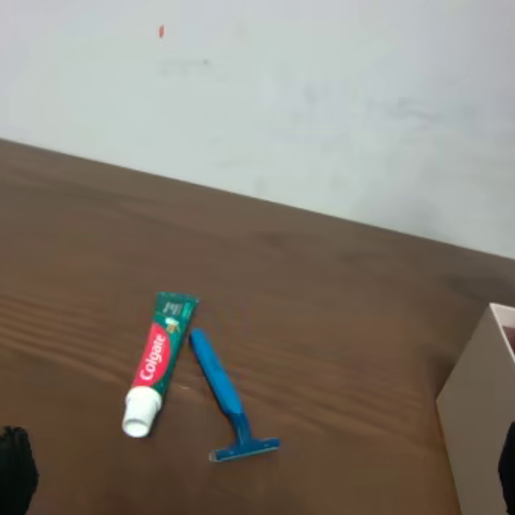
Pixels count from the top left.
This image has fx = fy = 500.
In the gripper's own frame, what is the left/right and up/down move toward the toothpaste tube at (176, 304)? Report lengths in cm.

left by 6.3, then down by 12.0

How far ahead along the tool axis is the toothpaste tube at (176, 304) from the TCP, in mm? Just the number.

269

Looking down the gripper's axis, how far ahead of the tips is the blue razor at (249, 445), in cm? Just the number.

14.8

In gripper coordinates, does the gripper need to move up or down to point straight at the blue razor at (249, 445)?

down

